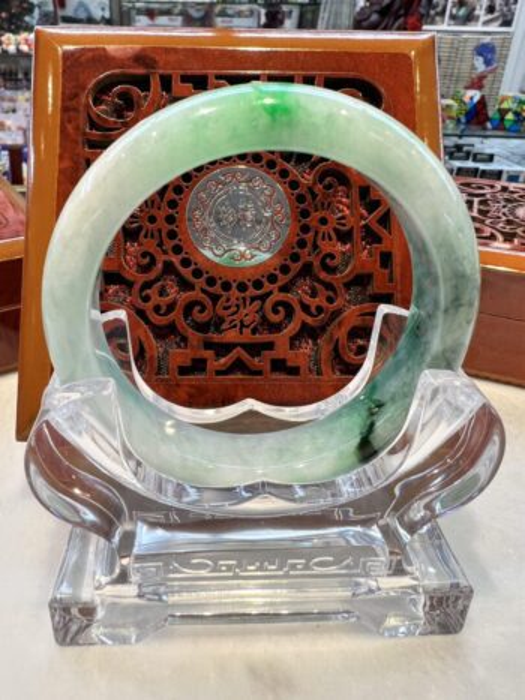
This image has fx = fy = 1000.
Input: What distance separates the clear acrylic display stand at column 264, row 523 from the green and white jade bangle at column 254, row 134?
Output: 0.069 m
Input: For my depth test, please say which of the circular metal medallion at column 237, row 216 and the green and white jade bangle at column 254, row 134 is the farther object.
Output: the circular metal medallion
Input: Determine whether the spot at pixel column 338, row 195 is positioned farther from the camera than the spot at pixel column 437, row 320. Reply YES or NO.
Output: YES
